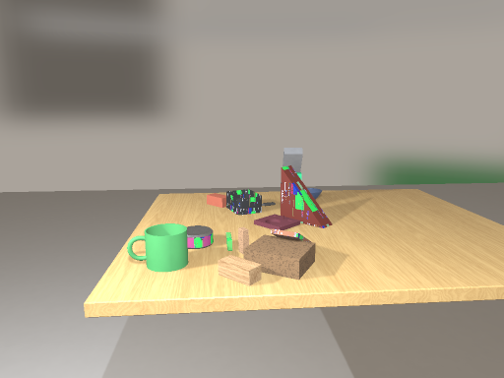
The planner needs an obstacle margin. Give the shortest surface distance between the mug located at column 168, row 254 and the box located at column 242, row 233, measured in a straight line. 12.3 centimeters
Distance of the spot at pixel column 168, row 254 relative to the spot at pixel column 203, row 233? 15.0 centimeters
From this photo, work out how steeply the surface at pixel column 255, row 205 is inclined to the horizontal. 90°
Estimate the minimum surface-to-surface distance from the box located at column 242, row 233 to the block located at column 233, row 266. 8.3 centimeters
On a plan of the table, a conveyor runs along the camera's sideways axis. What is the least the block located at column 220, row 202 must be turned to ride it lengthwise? 42°
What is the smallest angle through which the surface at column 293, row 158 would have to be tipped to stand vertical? 40°
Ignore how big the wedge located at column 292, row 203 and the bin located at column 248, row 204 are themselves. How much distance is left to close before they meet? 8.5 centimeters
